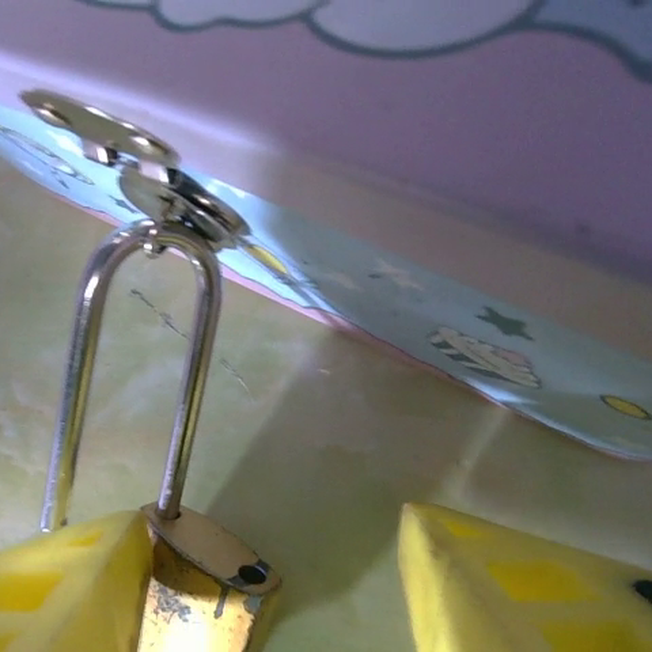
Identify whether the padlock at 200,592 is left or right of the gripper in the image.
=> Left, that's it.
